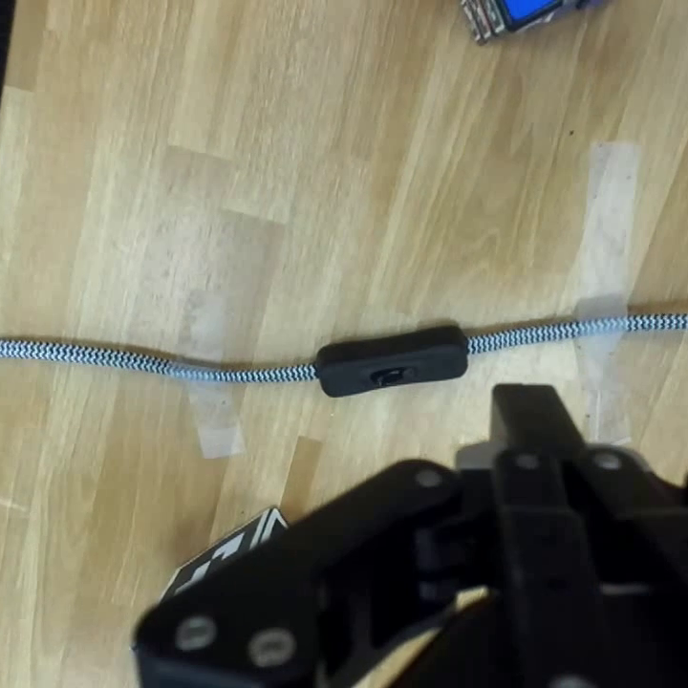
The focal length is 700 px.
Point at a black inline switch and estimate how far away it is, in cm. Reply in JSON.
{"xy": [419, 356], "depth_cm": 26.3}
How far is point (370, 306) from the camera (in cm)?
28.0
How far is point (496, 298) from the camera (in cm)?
27.8
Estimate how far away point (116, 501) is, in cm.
29.9
